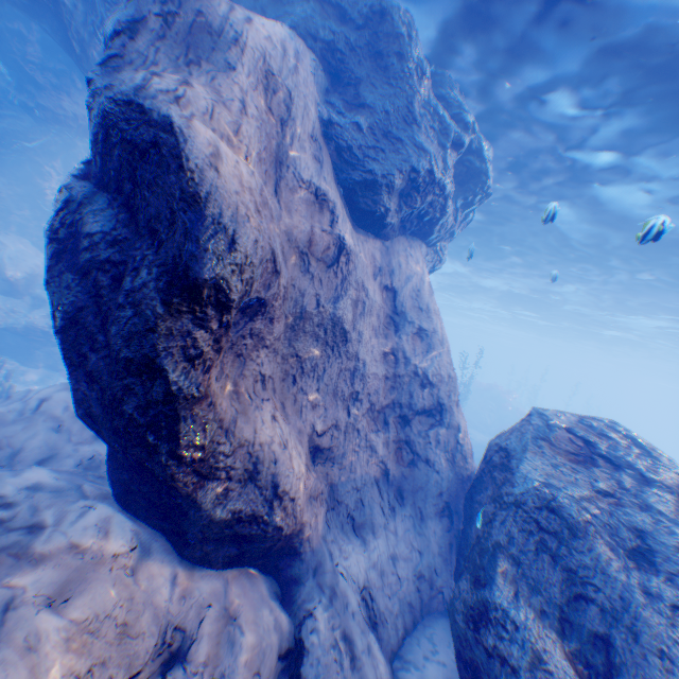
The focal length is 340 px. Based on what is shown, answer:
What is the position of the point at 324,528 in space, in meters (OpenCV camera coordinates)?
(-0.24, 2.94, 5.27)

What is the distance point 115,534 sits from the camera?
130 inches

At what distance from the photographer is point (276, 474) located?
4.22 m

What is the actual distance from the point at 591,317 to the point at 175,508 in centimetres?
3520

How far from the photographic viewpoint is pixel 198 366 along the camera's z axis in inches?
124

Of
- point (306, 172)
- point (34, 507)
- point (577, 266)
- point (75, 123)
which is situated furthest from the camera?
point (577, 266)

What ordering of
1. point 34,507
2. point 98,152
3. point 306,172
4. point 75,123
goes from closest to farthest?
point 34,507 → point 98,152 → point 306,172 → point 75,123

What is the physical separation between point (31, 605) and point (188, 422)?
171 cm

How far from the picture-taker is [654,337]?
2992 centimetres

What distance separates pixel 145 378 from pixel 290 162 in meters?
4.22

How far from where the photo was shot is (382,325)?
762 cm

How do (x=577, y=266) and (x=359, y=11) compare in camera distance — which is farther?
(x=577, y=266)

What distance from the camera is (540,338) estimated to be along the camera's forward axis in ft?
175

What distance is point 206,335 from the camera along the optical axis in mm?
3184

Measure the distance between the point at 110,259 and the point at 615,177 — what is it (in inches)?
537

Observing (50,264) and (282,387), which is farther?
(282,387)

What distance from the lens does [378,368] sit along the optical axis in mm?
6992

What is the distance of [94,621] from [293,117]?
6816 millimetres

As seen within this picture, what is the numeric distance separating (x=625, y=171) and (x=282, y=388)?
474 inches

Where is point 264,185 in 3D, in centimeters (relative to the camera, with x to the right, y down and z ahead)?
(-103, -213, 468)

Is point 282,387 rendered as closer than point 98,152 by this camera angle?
No

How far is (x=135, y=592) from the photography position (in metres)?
3.25

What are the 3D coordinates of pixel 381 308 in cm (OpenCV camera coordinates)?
(94, -70, 759)
